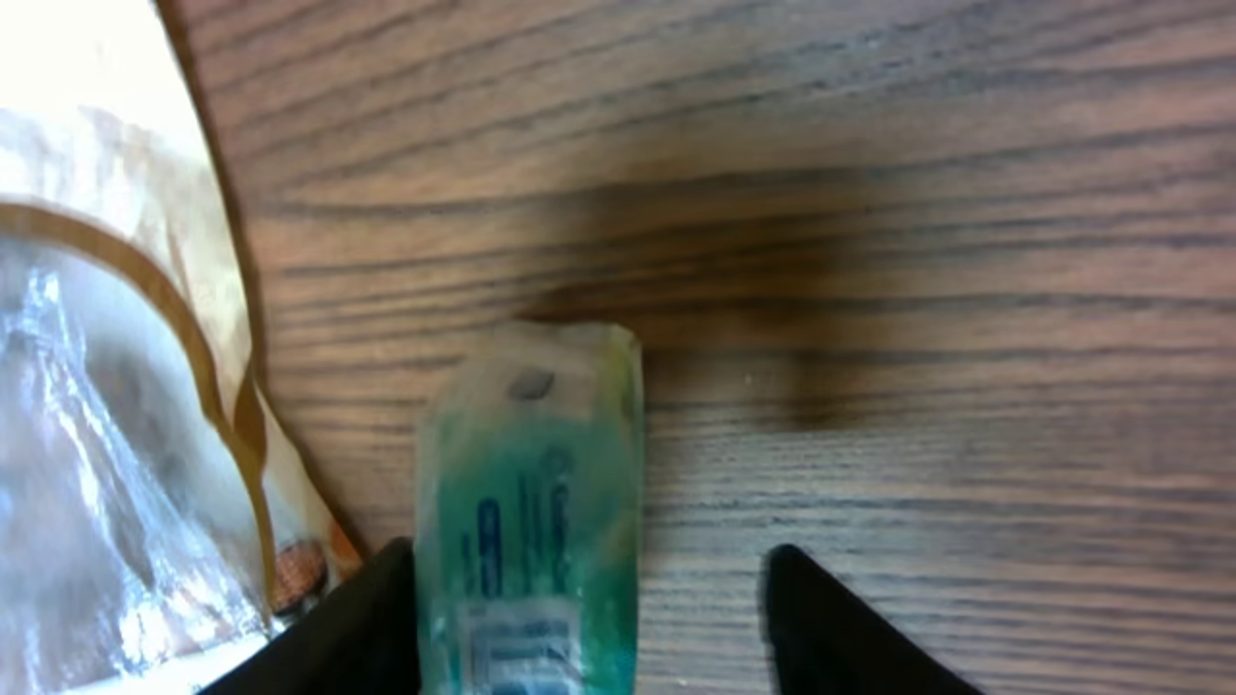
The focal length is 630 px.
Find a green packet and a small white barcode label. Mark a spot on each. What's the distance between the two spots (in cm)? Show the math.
Green packet: pixel (530, 443), depth: about 7.7 cm
Small white barcode label: pixel (516, 634), depth: about 7.9 cm
Offset across the image: about 2.5 cm
Depth offset = 7.9 - 7.7 = 0.2 cm
Distance = sqrt(offset across the image^2 + depth offset^2) = sqrt(2.5^2 + 0.2^2) = 2.5 cm
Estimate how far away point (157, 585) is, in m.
0.120
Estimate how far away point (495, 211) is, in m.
0.119
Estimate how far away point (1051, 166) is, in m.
0.098
